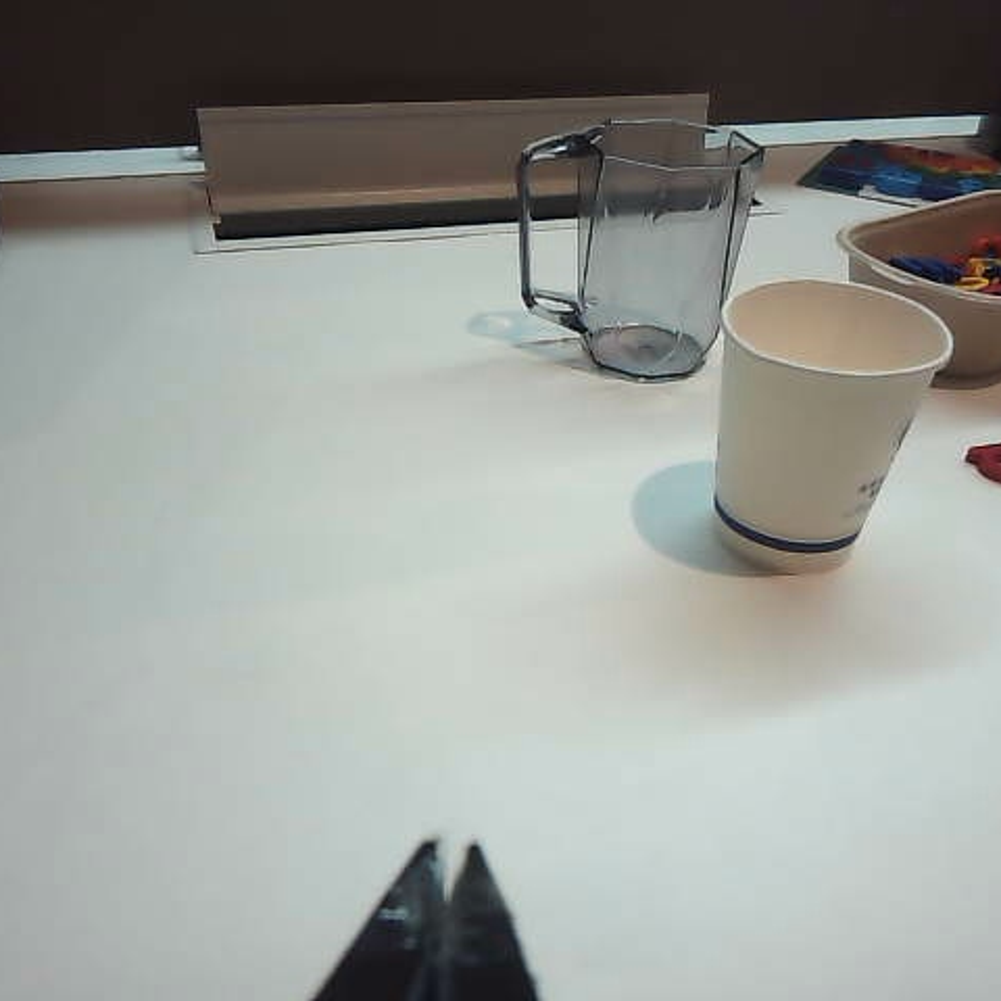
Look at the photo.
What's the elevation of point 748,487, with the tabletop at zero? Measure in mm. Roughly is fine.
32 millimeters

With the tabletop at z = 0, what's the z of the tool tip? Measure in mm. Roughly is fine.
127 millimeters

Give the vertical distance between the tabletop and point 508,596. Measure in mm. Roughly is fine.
0 millimeters

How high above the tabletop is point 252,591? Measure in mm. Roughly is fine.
0 millimeters

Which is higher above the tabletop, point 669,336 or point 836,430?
point 836,430

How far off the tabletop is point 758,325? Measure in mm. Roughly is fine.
72 millimeters

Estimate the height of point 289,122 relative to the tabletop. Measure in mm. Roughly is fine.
45 millimeters

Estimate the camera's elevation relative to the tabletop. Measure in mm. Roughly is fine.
213 millimeters

